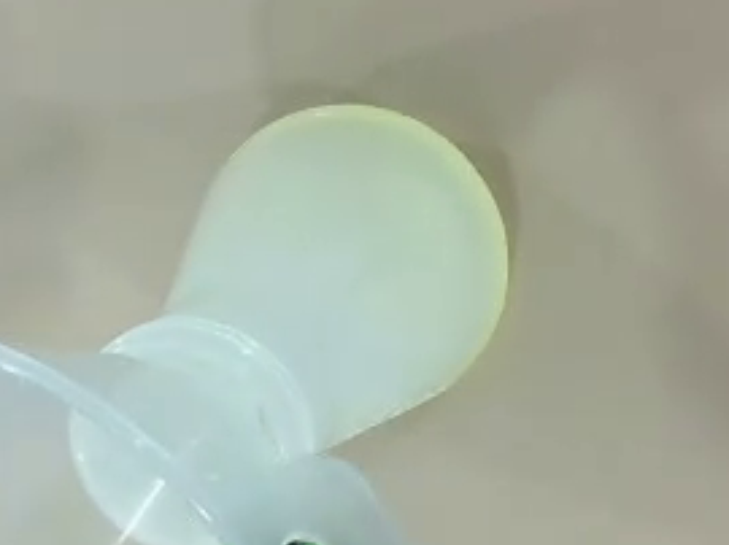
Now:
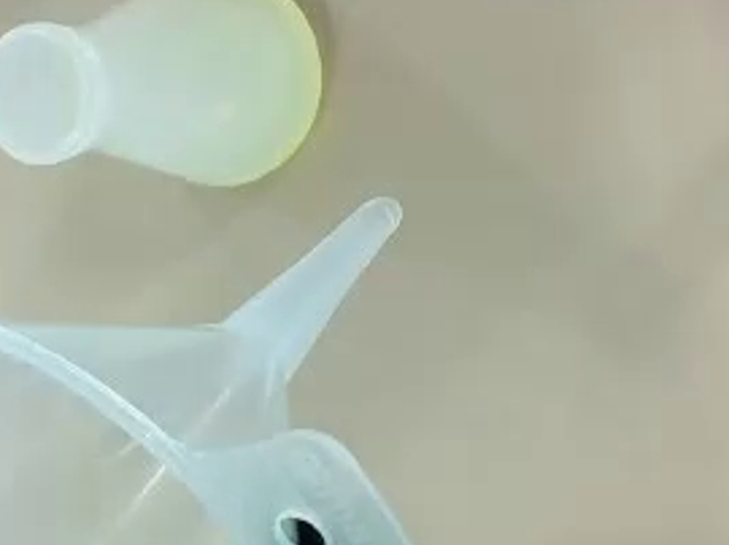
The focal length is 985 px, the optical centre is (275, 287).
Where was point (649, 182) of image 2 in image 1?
out of view
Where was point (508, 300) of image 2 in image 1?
out of view
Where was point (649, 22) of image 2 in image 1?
out of view
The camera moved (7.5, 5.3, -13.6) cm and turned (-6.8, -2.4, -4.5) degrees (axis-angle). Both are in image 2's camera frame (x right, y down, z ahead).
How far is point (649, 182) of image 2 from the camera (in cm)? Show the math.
Match in image 1: out of view, so can't triangulate
Depth: about 40.9 cm
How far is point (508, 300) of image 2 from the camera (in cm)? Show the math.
Match in image 1: out of view, so can't triangulate
Depth: about 44.4 cm
